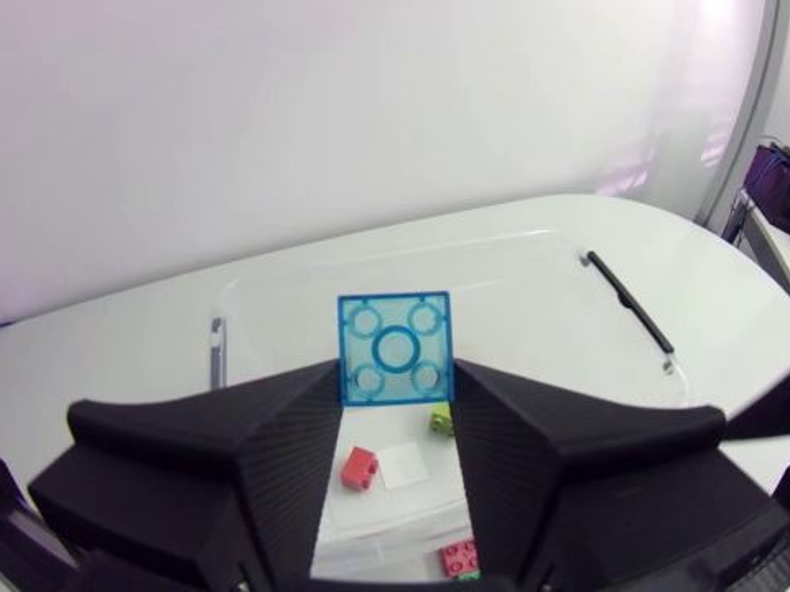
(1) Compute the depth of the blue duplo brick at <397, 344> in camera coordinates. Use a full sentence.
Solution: The blue duplo brick at <397, 344> is at a depth of 4.0 in.
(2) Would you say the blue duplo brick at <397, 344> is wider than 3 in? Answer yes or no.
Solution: No
